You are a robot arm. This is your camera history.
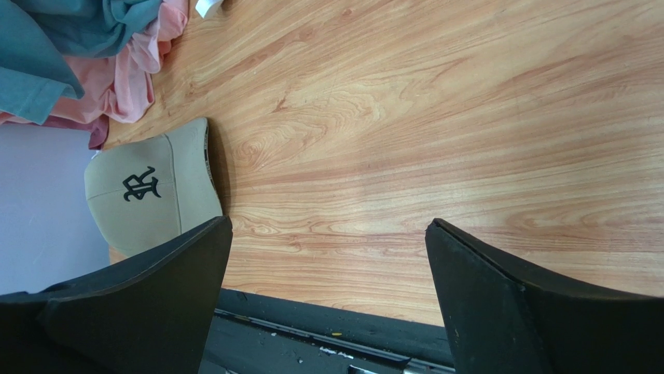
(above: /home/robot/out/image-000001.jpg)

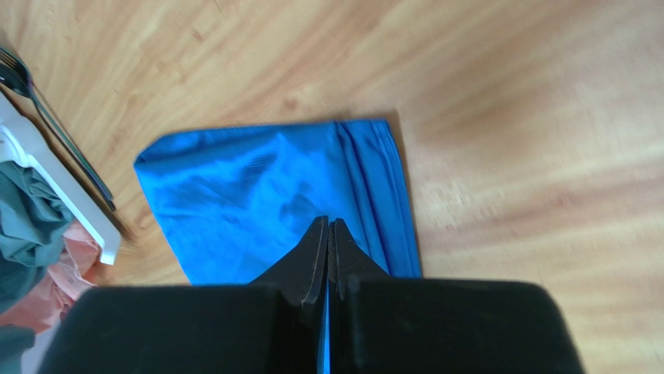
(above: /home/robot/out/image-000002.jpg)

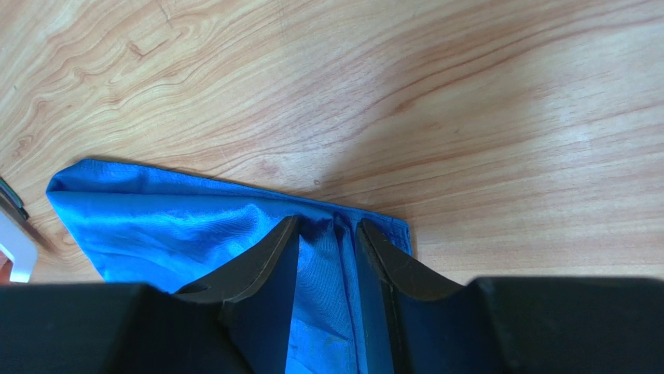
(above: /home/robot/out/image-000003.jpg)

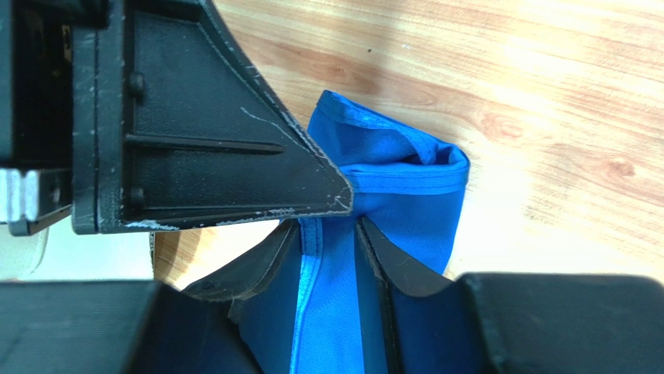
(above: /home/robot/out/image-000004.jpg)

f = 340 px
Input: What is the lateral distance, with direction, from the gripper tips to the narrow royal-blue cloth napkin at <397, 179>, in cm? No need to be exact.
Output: right 3 cm
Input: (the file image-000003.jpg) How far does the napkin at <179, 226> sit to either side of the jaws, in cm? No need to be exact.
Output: left 8 cm
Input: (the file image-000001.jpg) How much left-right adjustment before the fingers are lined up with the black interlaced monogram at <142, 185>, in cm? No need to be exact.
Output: left 24 cm
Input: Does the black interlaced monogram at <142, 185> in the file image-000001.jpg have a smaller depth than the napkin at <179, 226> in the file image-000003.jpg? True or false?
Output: false
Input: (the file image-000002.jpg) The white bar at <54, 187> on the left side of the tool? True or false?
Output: true
